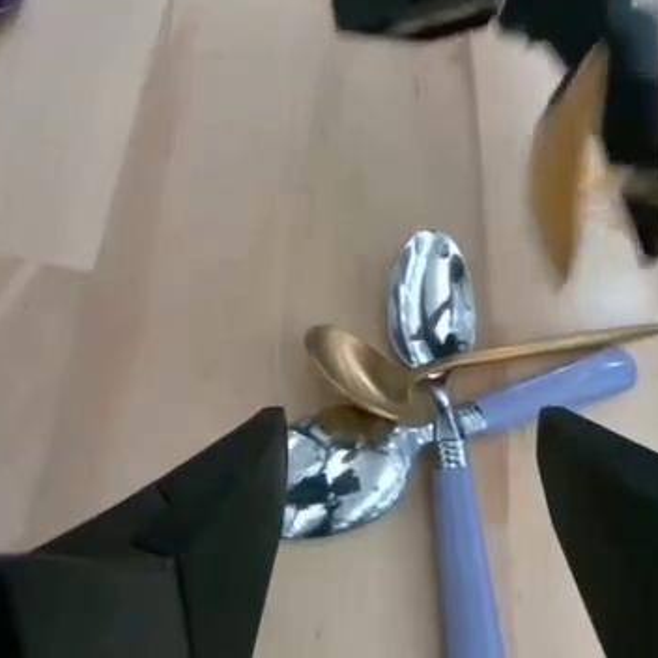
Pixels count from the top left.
Camera's view: is rightward or leftward the way to push the gold spoon at pixel (365,376) so it ends up touching the lilac handle at pixel (466,580)?
Answer: Rightward.
With y growing downward, would a filter keeping objects whose y is smaller than the y of the gold spoon at pixel (365,376) keep the lilac handle at pixel (466,580)?
Answer: No.
A person stands across from the camera looking straight at it. To that person, is the lilac handle at pixel (466,580) on the right or left side of the gold spoon at pixel (365,376)?
Answer: Left.
